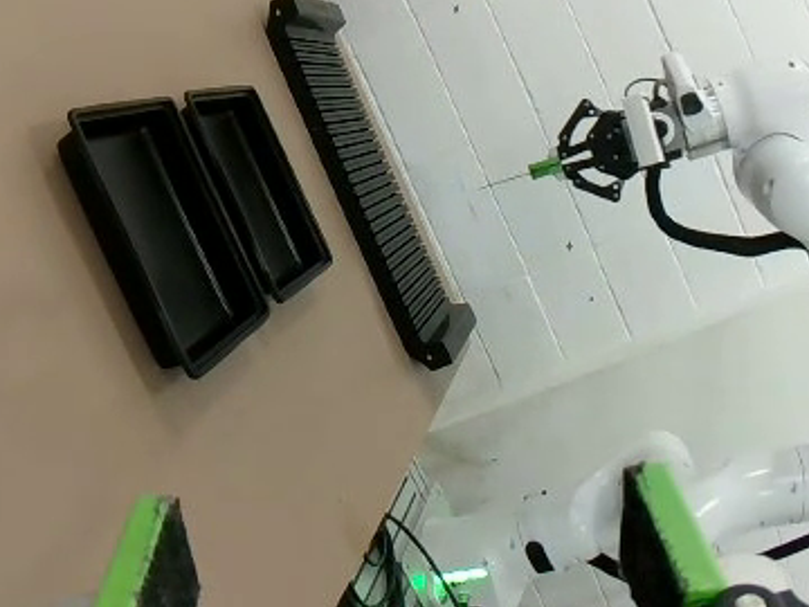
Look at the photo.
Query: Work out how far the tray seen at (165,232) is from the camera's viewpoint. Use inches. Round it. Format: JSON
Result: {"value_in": 23}
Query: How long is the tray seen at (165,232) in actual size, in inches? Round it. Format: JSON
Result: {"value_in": 7}
